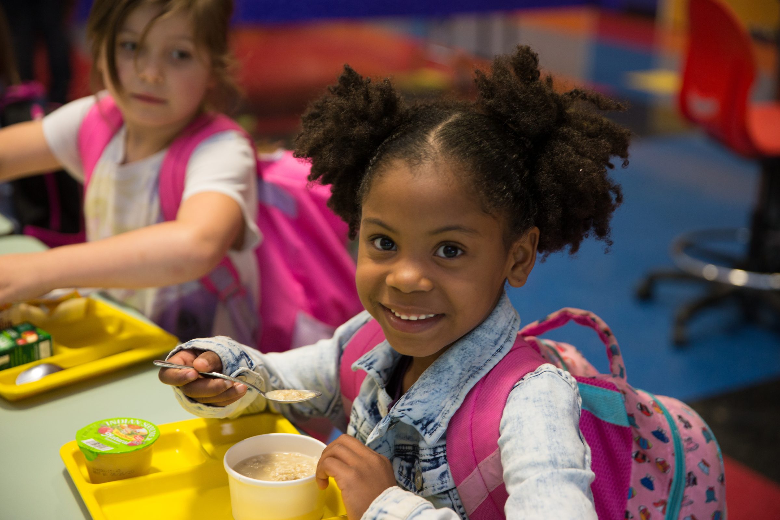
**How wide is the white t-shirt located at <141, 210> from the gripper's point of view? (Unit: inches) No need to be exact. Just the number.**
12

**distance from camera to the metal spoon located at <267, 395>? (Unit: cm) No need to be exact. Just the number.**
104

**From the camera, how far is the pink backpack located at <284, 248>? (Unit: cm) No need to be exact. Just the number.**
135

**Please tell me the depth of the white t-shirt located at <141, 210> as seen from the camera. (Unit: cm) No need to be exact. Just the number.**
133

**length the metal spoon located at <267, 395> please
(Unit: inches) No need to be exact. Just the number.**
6

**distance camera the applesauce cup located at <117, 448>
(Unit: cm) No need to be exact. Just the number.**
98

